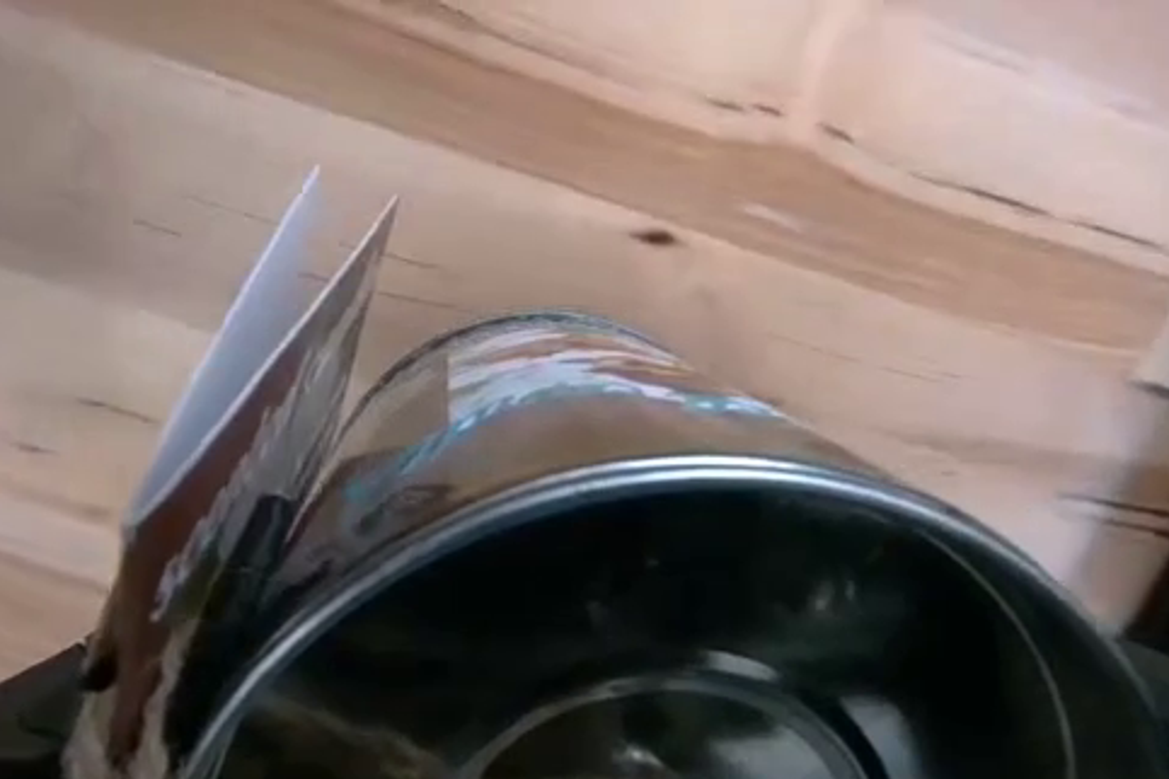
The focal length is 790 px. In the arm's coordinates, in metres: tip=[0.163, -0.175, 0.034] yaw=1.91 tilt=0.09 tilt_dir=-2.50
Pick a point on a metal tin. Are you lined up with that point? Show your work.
Metal tin: at (693, 632)
Spot straight below the gripper: (586, 569)
Error right in the image ≈ 0.010 m
Error up in the image ≈ 0.003 m
Image right, in the arm's axes = (cos(yaw), sin(yaw)) = (cos(1.91), sin(1.91)) = (-0.333, 0.943)
Image up, in the arm's axes = (-sin(yaw), cos(yaw)) = (-0.943, -0.333)
Move = error right · image right + error up · image up = 0.010 · (-0.333, 0.943) + 0.003 · (-0.943, -0.333) = (-0.006, 0.008) m
Goal = tip + move = (0.163, -0.175) + (-0.006, 0.008) = (0.157, -0.167) m
Distance to move = √((-0.006)² + 0.008²) = 0.010 m
Lined up (within 0.02 m)? 0.010 < 0.02, so yes
